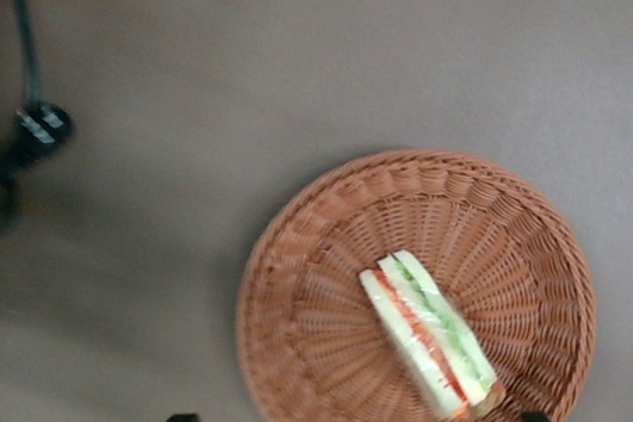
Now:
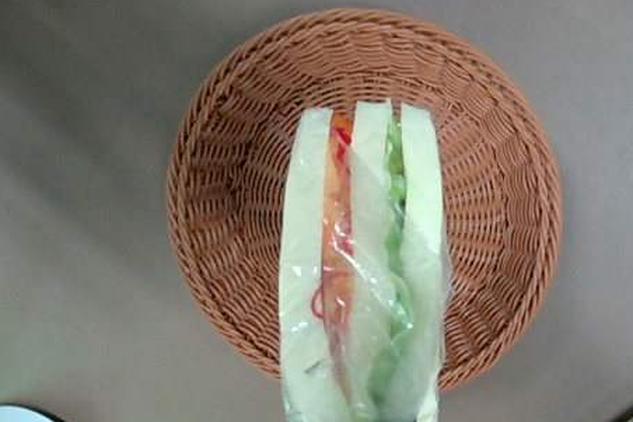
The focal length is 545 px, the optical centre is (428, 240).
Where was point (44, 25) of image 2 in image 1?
[69, 261]
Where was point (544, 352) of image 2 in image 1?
[602, 377]
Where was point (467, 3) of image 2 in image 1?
[441, 118]
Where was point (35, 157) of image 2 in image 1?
[90, 382]
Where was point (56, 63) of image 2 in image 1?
[89, 290]
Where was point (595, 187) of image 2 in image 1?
[594, 226]
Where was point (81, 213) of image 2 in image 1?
[149, 417]
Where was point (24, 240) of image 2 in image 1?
out of view
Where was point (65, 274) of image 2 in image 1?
out of view
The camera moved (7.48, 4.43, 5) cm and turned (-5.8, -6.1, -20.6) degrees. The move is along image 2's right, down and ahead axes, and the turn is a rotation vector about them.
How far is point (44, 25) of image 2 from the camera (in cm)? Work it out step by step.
In image 1: (69, 261)
Lens distortion: small
Corrected for the turn = (69, 261) rotated by (5.8, 6.1, 20.6) degrees = (166, 96)
Parallax in x = 166 - 44 = 122 px
Pixels from centre = 166 - 428 = -262 px
Depth = (focal length · move right - pixels from centre · move ahead) / parallax = (545 · 7.48 - (-262) · 5) / 122 = (4076.6 - (-1310)) / 122 = 5386.6 / 122 = 44.2 cm
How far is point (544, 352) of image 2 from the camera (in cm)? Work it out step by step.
In image 1: (602, 377)
Lens distortion: small
Corrected for the turn = (602, 377) rotated by (5.8, 6.1, 20.6) degrees = (611, 387)
Parallax in x = 611 - 544 = 67 px
Pixels from centre = 611 - 428 = 183 px
Depth = (focal length · move right - pixels from centre · move ahead) / parallax = (545 · 7.48 - 183 · 5) / 67 = (4076.6 - 915) / 67 = 3161.6 / 67 = 47.2 cm
